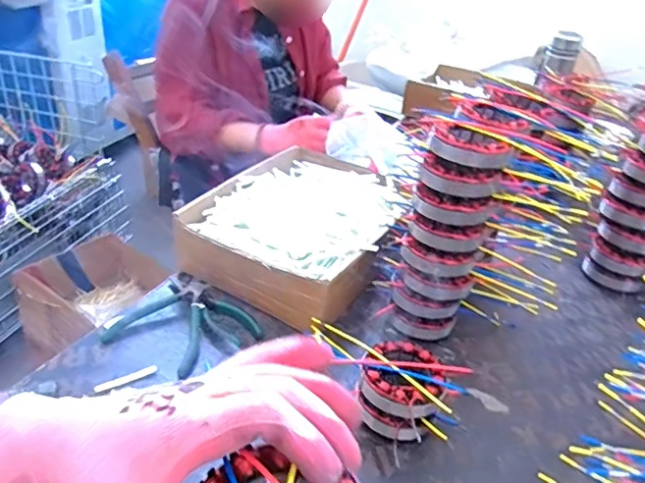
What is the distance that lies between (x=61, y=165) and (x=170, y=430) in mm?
1447

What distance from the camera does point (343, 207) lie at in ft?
2.649

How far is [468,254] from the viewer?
64.7 cm

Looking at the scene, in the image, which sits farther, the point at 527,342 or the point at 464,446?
the point at 527,342

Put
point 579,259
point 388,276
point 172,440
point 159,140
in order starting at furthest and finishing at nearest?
point 159,140 > point 579,259 > point 388,276 > point 172,440

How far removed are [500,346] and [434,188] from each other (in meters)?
0.232

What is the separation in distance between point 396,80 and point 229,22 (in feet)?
2.185

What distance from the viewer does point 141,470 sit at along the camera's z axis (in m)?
0.248

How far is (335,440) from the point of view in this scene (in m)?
0.277

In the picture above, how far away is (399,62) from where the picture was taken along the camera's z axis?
1665 mm

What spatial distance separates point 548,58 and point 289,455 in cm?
134.4

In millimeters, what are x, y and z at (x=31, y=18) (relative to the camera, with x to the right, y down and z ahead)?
(-983, -755, 1809)

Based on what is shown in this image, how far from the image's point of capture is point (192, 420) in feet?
0.823

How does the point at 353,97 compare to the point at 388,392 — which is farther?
the point at 353,97

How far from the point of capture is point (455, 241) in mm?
632

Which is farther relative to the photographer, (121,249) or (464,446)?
(121,249)

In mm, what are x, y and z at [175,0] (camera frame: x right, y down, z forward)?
(-282, -460, 1038)

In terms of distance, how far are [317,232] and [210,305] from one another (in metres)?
0.171

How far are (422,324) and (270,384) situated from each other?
17.92 inches

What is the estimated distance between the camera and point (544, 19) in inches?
75.19

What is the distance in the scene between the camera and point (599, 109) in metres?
0.999

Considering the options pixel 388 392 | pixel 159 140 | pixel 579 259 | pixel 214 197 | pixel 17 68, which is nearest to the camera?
pixel 388 392

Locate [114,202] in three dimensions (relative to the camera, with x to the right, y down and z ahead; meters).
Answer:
(-0.589, -0.110, 1.532)
